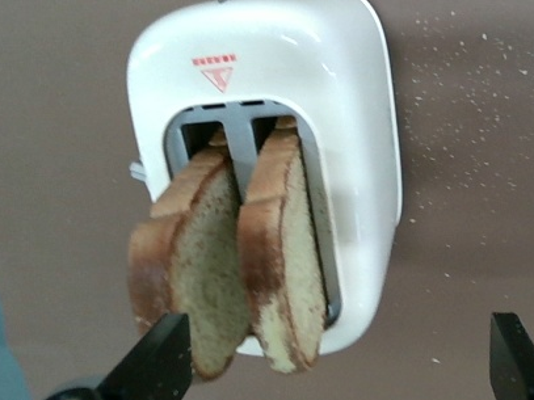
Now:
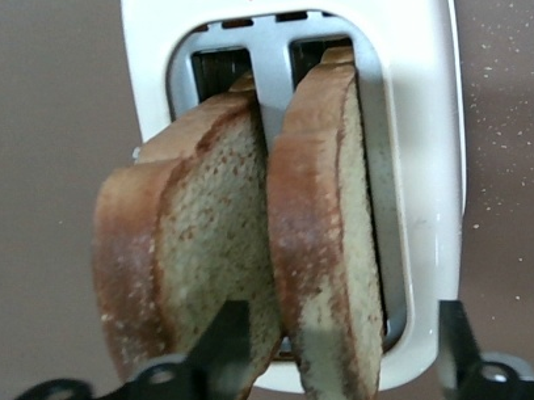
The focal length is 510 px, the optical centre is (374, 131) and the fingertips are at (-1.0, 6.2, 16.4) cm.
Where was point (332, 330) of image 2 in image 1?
[280, 324]
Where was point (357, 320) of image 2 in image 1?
[298, 315]
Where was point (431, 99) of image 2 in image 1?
[353, 157]
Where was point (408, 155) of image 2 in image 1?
[337, 197]
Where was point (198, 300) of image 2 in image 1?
[195, 304]
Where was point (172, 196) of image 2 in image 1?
[176, 241]
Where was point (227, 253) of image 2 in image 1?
[213, 269]
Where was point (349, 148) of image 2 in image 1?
[292, 203]
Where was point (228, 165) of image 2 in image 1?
[212, 208]
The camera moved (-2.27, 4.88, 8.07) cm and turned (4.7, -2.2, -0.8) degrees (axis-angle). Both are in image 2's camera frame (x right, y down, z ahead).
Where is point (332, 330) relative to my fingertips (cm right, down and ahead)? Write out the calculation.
Match in image 1: (280, 324)
Lens distortion: small
Corrected for the turn = (280, 324) rotated by (-4.7, 2.2, 0.8) degrees = (294, 371)
Disparity in y = 371 − 330 = 41 px
Pixels from centre = 371 − 131 = 240 px
Depth = (focal length × move down − pixels from centre × move ahead) ÷ disparity = (510 × 4.88 − 240 × 8.07) ÷ 41 = (2488.8 − 1936.8) ÷ 41 = 552 ÷ 41 = 13.5 cm
Right of the camera = (x − centre x) × depth ÷ focal length = (332 − 374) × 13.5 ÷ 510 = -1.1 cm
Down from the camera = (y − centre y) × depth ÷ focal length = (330 − 131) × 13.5 ÷ 510 = 5.3 cm
Offset = (right, down, depth) − fingertips = (-1.1, 5.3, 13.5) − (-1.0, 6.2, 16.4) = (-0.1, -0.9, -2.9) cm
Would the fingertips close on that exact spot? maybe
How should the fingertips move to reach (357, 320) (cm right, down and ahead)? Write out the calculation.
Match in image 1: (298, 315)
Lens distortion: small
Corrected for the turn = (298, 315) rotated by (-4.7, 2.2, 0.8) degrees = (313, 362)
Disparity in x = 313 − 357 = -44 px
Pixels from centre = 313 − 374 = -61 px
Depth = (focal length × move right − pixels from centre × move ahead) ÷ disparity = (510 × (-2.27) − (-61) × 8.07) ÷ (-44) = (-1157.7 − (-492.27)) ÷ (-44) = -665.43 ÷ (-44) = 15.1 cm
Right of the camera = (x − centre x) × depth ÷ focal length = (357 − 374) × 15.1 ÷ 510 = -0.5 cm
Down from the camera = (y − centre y) × depth ÷ focal length = (320 − 131) × 15.1 ÷ 510 = 5.6 cm
Offset = (right, down, depth) − fingertips = (-0.5, 5.6, 15.1) − (-1.0, 6.2, 16.4) = (0.5, -0.6, -1.3) cm
Would the fingertips close on that exact spot? yes
